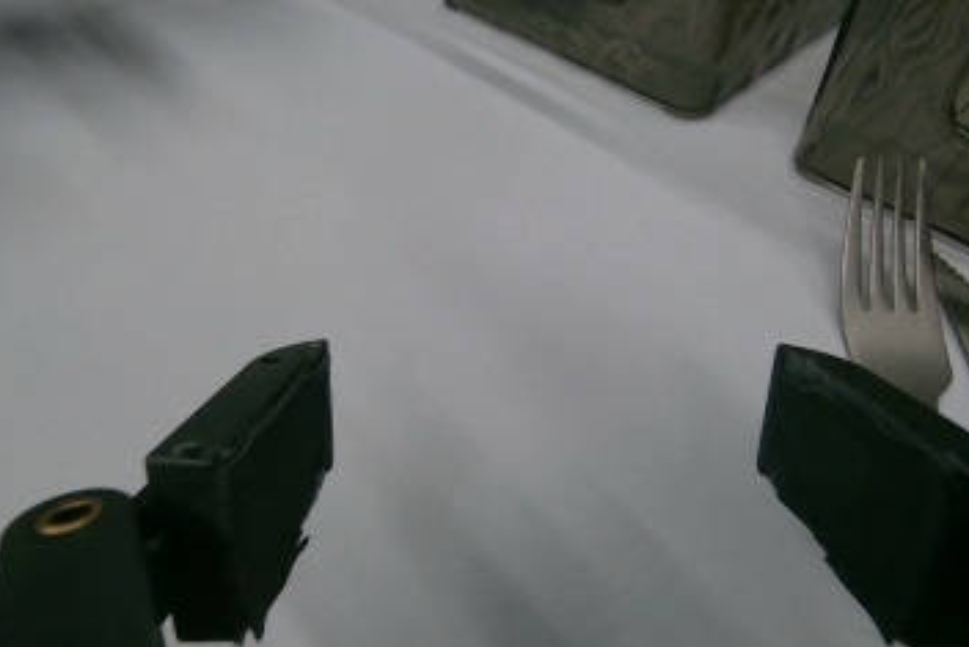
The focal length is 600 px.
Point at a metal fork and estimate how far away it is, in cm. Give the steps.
Location: (893, 337)
Endpoints: (843, 289), (931, 277)
Span in pixels = √((931 − 843)² + (289 − 277)²) = 89 px
Actual span ≈ 2.3 cm
Distance = focal length × actual span / span in pixels = 600 × 2.3 / 89 = 15.5 cm
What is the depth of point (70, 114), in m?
0.254
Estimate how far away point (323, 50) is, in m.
0.268
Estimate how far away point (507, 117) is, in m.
0.224
